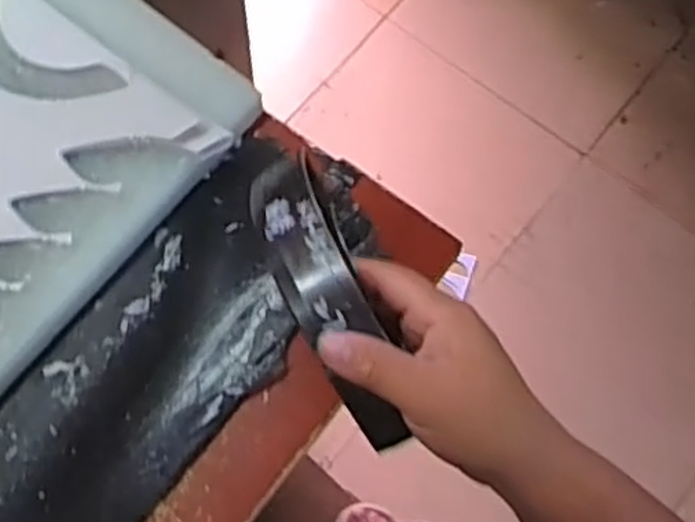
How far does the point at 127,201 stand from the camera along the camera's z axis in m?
0.61

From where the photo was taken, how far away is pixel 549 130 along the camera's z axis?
1.78m

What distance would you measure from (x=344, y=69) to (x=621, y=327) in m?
0.74

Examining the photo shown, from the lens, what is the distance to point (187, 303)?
2.056 ft

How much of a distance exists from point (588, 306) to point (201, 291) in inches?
47.66

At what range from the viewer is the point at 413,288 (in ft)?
1.46

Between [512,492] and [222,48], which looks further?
[222,48]

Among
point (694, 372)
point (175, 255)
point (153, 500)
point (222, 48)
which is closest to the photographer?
point (153, 500)

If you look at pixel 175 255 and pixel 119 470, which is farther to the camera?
pixel 175 255

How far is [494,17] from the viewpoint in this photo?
6.275ft

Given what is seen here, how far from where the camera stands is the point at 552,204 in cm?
173.0

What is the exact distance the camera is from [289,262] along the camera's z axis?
0.44 metres

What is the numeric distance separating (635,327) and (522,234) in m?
0.28

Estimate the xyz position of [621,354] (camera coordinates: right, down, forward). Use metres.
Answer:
(0.492, 0.168, 1.662)

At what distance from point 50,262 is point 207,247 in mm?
113

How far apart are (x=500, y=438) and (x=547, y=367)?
4.591ft

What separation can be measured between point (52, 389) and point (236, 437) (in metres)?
0.14

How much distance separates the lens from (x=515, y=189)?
1768 mm

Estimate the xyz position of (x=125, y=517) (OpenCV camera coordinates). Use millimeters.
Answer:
(-145, 168, 572)

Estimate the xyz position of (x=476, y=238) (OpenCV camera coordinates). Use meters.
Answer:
(0.259, -0.046, 1.820)

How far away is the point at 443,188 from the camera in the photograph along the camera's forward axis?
5.973 ft

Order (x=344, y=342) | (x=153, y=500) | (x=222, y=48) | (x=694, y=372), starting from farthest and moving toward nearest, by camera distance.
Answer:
1. (x=694, y=372)
2. (x=222, y=48)
3. (x=153, y=500)
4. (x=344, y=342)

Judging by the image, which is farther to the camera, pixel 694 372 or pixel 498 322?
pixel 498 322
